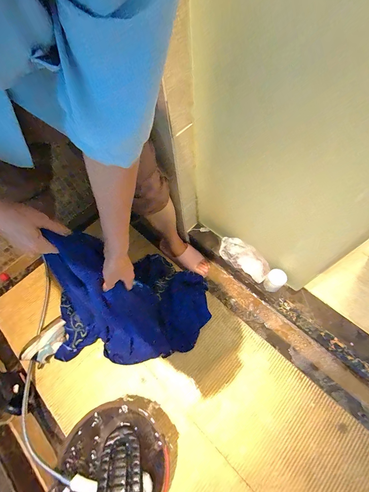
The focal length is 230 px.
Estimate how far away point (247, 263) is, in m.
0.79
